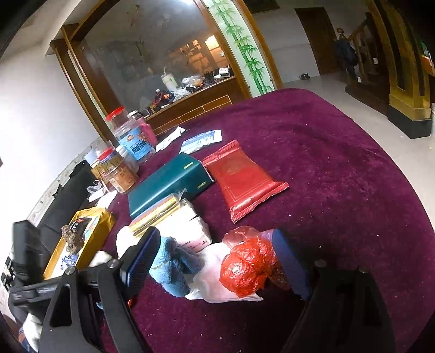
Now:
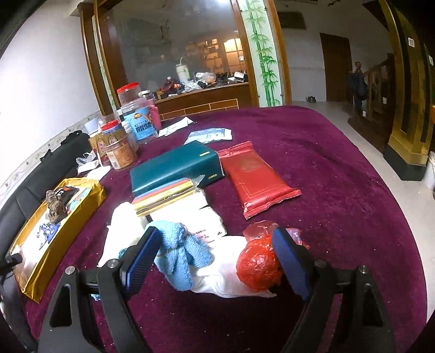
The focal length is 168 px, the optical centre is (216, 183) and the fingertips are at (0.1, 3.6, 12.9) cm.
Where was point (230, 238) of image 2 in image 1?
[215, 246]
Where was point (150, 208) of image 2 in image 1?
[144, 228]
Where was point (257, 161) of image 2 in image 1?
[243, 160]
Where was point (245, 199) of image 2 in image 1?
[231, 203]
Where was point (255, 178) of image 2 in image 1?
[240, 179]
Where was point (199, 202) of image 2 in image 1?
[187, 214]
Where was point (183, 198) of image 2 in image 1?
[171, 214]
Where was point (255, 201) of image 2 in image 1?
[240, 203]
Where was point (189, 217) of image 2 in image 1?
[178, 230]
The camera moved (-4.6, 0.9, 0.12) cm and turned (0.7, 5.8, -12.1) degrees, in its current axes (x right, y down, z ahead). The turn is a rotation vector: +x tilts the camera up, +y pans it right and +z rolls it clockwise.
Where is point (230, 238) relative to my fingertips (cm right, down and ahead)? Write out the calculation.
In image 1: (215, 246)
Lens distortion: small
With the camera's turn undone = (215, 246) rotated by (-0.7, -5.8, 12.1) degrees = (184, 246)
Disparity in x = 184 − 230 = -46 px
Pixels from centre = 184 − 216 = -32 px
Depth = (focal length × move right − pixels from centre × move ahead) / disparity = (168 × (-4.6) − (-32) × 0.12) / (-46) = (-772.8 − (-3.84)) / (-46) = -768.96 / (-46) = 16.7 cm
Right of the camera ≈ 1.5 cm
Down from the camera ≈ 5.8 cm
From the fingertips = (right, down, depth) − fingertips = (1.5, 5.8, 16.7) − (0.1, 3.6, 12.9) = (1.4, 2.2, 3.8) cm
Between the fingers? no
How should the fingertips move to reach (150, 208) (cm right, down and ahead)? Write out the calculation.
In image 1: (144, 228)
Lens distortion: too large to triangulate
Depth ≈ 18.4 cm
Right of the camera ≈ -7.8 cm
Down from the camera ≈ 3.0 cm
From the fingertips = (right, down, depth) − fingertips = (-7.8, 3.0, 18.4) − (0.1, 3.6, 12.9) = (-7.9, -0.6, 5.5) cm
Between the fingers? no
